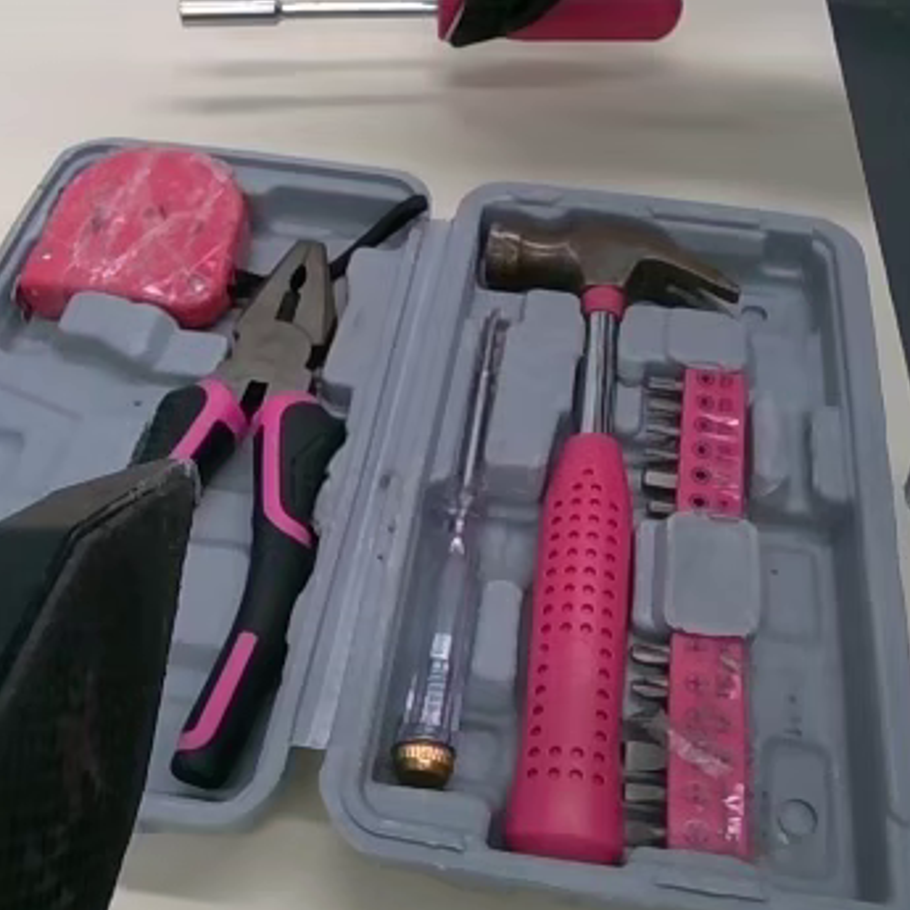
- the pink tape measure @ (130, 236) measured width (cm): 6
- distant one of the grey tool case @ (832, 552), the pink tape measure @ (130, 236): pink tape measure
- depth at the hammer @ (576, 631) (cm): 23
